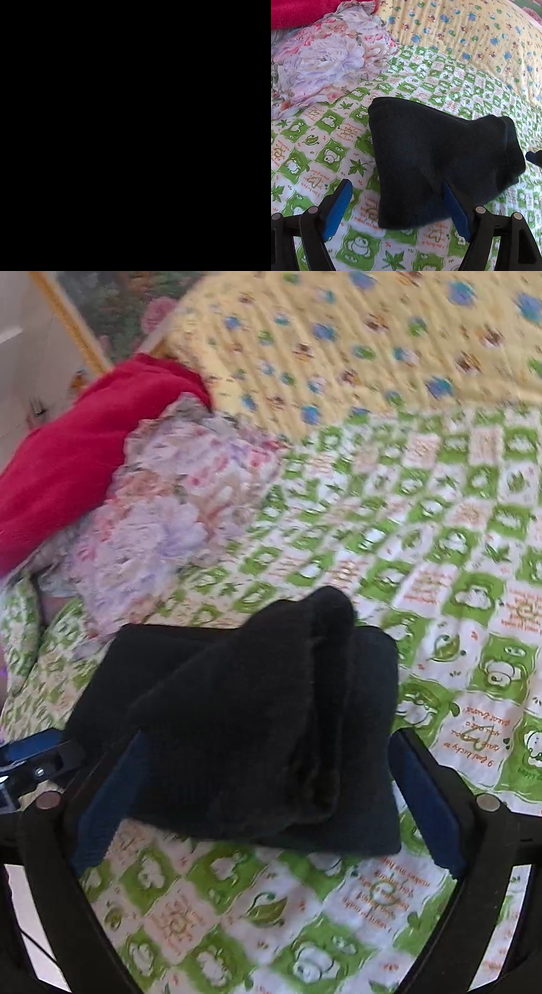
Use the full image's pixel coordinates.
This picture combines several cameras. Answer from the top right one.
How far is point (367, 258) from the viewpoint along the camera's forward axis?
10.1 cm

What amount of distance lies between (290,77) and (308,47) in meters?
0.086

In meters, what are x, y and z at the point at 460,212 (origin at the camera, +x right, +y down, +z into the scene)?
(0.033, 0.045, 0.072)

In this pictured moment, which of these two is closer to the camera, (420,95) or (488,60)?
(420,95)

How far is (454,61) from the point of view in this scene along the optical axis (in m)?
0.470

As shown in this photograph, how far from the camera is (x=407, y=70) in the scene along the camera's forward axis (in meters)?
0.402

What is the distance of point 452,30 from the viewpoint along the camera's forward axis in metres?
0.400

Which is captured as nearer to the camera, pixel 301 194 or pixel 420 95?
pixel 301 194

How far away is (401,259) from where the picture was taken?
10.9 centimetres

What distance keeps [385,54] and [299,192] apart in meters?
0.420

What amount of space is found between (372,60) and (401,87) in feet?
0.434

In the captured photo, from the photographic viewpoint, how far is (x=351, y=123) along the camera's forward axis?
21.9 centimetres

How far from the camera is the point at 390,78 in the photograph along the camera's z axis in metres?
0.352

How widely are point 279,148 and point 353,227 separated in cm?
15.0

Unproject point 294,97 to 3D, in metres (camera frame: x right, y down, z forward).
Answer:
(-0.206, -0.075, 0.202)

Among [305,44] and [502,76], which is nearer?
[305,44]

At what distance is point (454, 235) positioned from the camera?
0.139m
